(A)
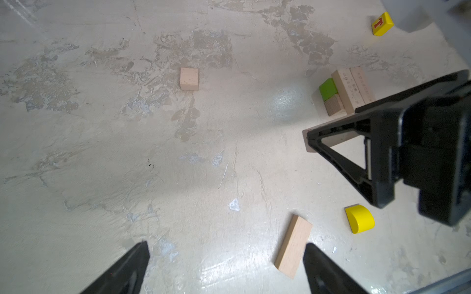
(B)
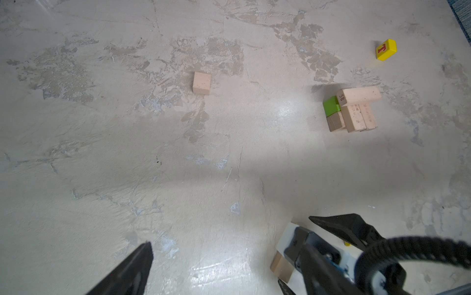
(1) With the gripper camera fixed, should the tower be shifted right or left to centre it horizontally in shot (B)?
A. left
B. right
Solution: A.
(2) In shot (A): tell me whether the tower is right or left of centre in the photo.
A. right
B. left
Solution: A.
